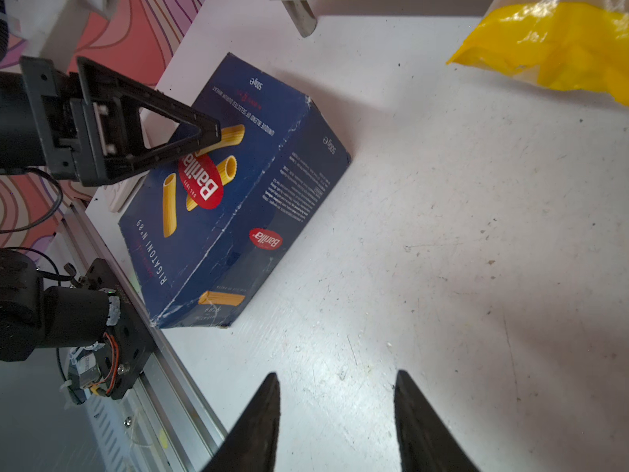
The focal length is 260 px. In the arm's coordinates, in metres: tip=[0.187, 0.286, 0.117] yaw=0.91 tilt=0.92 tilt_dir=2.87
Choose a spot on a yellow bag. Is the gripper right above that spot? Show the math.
Yellow bag: pixel (613, 46)
Spot straight below the gripper: (397, 363)
Offset right in the picture ≈ 0.114 m
Offset up in the picture ≈ 0.110 m
Picture right, in the arm's axes = (cos(yaw), sin(yaw)) = (cos(0.91), sin(0.91)) = (0.614, 0.790)
Picture up, in the arm's axes = (-sin(yaw), cos(yaw)) = (-0.790, 0.614)
Move = offset right · picture right + offset up · picture up = 0.114 · (0.614, 0.790) + 0.110 · (-0.790, 0.614) = (-0.017, 0.158) m
New position = tip + move = (0.187, 0.286) + (-0.017, 0.158) = (0.170, 0.444) m
Length of the move = √((-0.017)² + 0.158²) = 0.159 m
Lined up (within 0.02 m)? 0.159 ≥ 0.02, so no
